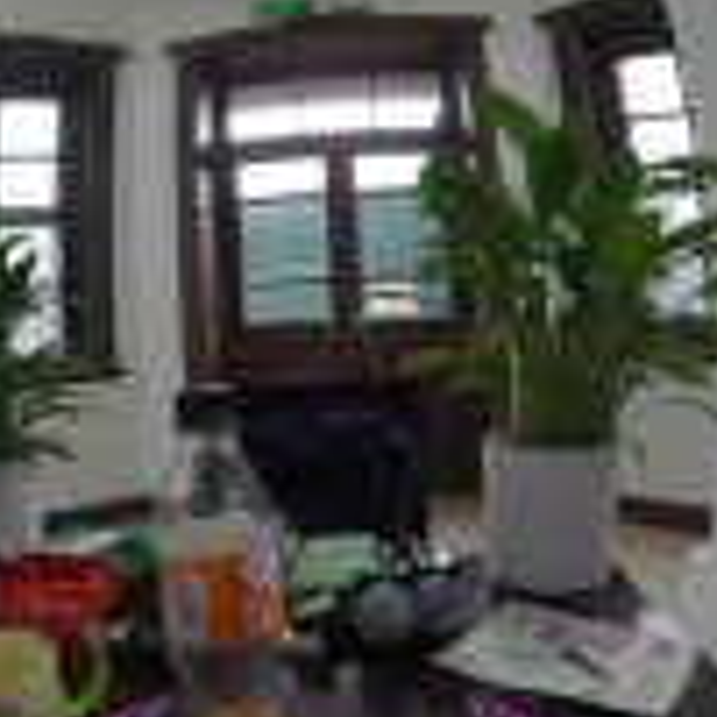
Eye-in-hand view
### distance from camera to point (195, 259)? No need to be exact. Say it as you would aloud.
three hundred thirty-four centimetres

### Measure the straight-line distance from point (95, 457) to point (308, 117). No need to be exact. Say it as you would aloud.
two hundred forty centimetres

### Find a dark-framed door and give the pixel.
(330, 209)

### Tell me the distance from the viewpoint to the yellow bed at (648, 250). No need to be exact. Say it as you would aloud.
not in this picture

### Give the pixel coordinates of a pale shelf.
no pale shelf in view

